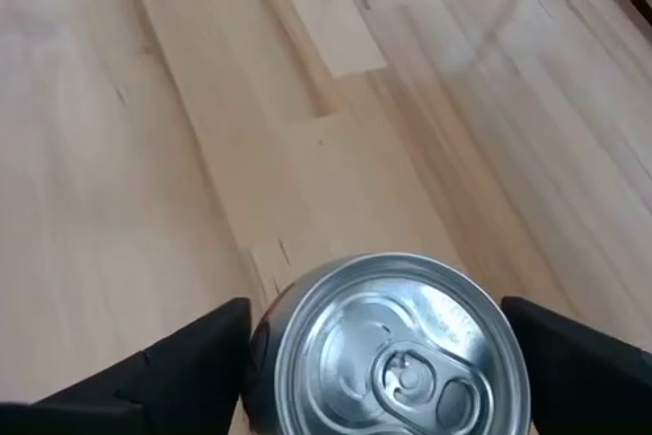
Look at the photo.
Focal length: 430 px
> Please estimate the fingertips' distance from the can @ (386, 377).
The gap is 24 mm.
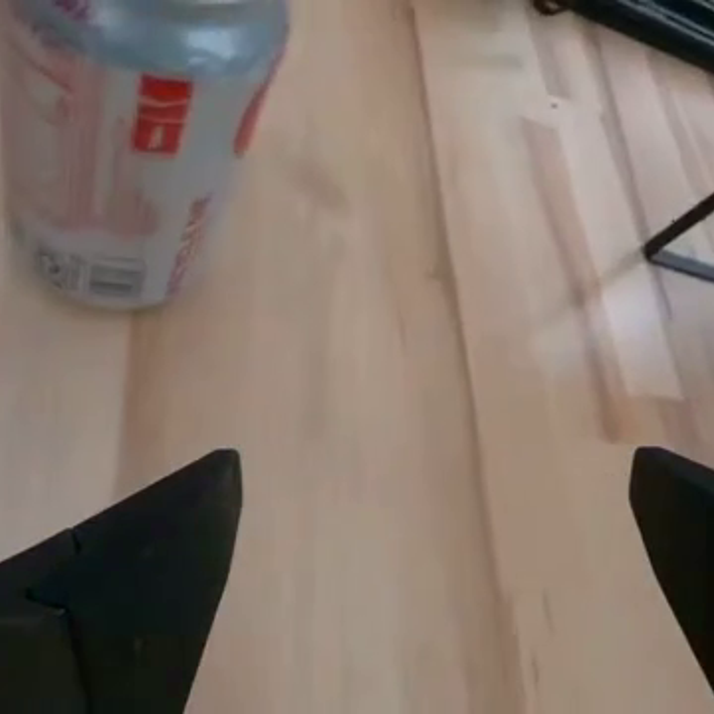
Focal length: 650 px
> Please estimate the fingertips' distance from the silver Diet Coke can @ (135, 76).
The gap is 103 mm.
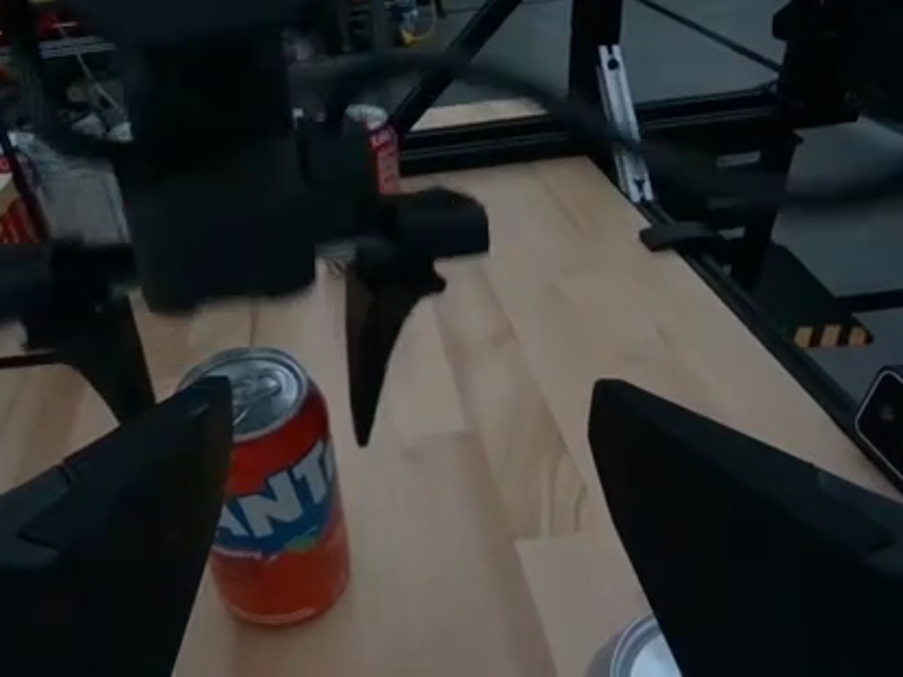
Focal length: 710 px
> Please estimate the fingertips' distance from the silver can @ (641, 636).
The gap is 121 mm.
